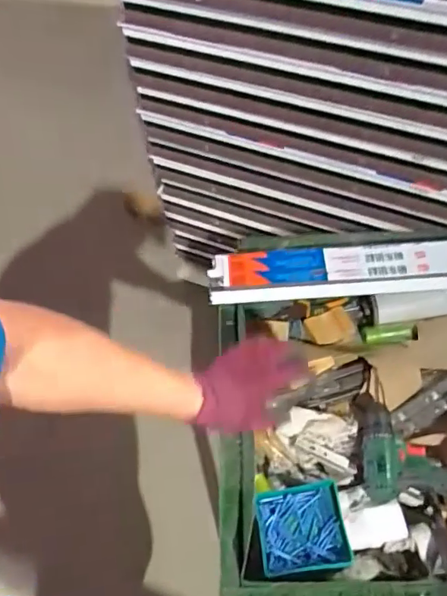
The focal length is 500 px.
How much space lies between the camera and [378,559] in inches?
25.70

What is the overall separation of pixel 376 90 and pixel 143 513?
3.950 ft

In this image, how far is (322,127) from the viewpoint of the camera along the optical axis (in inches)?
49.96

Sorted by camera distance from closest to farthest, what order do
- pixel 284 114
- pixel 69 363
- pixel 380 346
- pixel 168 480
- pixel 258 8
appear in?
pixel 69 363
pixel 380 346
pixel 258 8
pixel 284 114
pixel 168 480

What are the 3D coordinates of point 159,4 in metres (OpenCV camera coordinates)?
(-0.134, -0.592, 1.221)

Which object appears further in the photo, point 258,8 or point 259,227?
point 259,227

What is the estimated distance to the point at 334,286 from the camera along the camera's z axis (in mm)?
854

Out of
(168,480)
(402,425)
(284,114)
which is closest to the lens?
(402,425)

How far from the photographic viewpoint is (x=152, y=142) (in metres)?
1.509

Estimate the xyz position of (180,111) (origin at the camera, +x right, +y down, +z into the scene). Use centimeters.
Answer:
(-10.9, -44.2, 138.8)

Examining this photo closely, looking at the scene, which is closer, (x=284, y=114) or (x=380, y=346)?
(x=380, y=346)

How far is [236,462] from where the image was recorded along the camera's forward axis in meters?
0.780

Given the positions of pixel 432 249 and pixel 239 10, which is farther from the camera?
pixel 239 10

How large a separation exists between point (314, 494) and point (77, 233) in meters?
1.760

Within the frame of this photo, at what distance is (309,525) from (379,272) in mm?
414

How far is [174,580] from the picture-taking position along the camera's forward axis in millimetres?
1270

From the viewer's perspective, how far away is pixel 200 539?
1.339 m

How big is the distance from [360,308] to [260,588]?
55.5 cm

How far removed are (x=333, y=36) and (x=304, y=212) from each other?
41.2 centimetres

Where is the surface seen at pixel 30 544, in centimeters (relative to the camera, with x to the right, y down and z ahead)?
(-54.8, 69.8, 128.9)

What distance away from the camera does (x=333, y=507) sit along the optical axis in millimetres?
684

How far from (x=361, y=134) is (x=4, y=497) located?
1334mm

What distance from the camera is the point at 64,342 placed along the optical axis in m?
0.447
